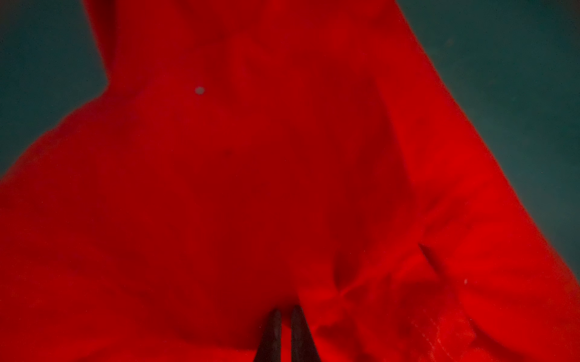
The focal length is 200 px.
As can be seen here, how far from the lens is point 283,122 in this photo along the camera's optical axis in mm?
91

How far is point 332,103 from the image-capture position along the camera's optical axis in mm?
93

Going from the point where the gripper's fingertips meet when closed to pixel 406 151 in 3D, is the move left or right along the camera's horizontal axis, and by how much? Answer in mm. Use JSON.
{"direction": "right", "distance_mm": 58}

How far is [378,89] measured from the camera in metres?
0.09

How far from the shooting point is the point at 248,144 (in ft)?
0.30

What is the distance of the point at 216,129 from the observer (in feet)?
0.29

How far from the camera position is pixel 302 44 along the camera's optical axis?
89 mm

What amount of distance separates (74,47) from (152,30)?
0.03 m

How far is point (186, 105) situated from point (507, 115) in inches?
6.23

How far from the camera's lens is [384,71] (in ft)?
0.31

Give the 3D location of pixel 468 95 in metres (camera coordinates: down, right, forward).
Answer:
(-0.042, 0.089, 0.100)

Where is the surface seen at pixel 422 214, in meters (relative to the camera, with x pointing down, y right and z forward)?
(0.013, 0.067, 0.100)

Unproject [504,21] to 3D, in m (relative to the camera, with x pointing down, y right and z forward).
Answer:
(-0.075, 0.106, 0.099)

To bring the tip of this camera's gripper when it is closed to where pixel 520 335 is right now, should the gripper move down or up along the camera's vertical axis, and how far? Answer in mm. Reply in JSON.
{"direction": "down", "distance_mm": 23}

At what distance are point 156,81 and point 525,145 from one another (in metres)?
0.18

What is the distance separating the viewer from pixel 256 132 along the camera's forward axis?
91mm

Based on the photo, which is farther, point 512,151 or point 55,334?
point 512,151

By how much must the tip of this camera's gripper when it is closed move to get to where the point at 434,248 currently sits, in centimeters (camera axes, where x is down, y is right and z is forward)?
(-2.1, 7.5, 0.9)

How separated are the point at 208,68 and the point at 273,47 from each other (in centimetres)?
2.9

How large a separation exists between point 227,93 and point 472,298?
0.506 ft

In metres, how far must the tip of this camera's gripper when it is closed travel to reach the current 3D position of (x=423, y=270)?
0.07

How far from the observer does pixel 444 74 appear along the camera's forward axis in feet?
0.32
